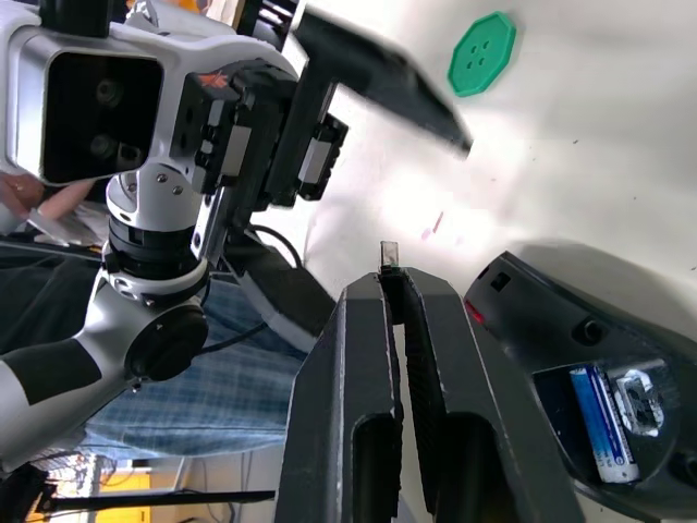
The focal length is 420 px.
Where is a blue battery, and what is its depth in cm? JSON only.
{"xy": [615, 463], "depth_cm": 12.9}
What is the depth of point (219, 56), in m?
0.157
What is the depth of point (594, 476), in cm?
13.4
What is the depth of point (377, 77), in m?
0.122
